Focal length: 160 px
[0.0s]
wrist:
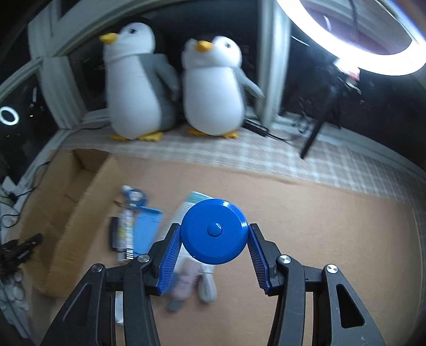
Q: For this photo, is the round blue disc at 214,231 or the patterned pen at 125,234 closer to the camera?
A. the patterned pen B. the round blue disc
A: B. the round blue disc
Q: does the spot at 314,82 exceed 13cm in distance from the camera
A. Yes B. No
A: A. Yes
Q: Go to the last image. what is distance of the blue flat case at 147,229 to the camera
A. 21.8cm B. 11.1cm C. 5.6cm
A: A. 21.8cm
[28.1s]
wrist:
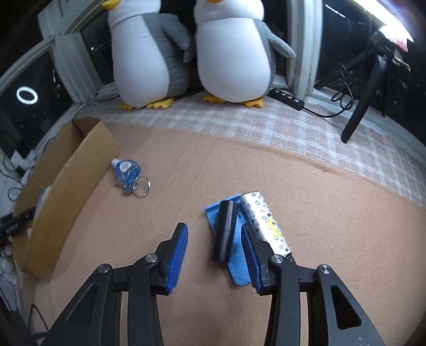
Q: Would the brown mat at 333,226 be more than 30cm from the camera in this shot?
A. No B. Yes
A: A. No
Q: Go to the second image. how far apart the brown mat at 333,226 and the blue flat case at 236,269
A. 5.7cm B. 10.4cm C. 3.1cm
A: B. 10.4cm
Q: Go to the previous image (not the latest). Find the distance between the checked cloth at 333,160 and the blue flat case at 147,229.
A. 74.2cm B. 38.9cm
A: B. 38.9cm
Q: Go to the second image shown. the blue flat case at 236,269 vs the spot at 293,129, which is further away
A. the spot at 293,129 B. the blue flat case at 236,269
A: A. the spot at 293,129
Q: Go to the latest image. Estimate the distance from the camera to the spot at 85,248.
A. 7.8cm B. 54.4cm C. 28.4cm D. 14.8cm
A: D. 14.8cm
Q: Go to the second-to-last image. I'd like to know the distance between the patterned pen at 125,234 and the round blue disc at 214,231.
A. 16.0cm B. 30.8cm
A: A. 16.0cm
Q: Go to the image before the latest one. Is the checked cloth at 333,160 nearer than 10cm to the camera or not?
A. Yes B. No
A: B. No
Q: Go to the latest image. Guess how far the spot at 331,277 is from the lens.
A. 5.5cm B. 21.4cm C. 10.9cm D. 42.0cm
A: A. 5.5cm
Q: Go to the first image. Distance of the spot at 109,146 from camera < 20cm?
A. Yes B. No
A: B. No
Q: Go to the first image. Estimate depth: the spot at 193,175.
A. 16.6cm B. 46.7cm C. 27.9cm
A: C. 27.9cm
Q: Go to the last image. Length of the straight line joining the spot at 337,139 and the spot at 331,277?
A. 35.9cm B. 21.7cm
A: B. 21.7cm
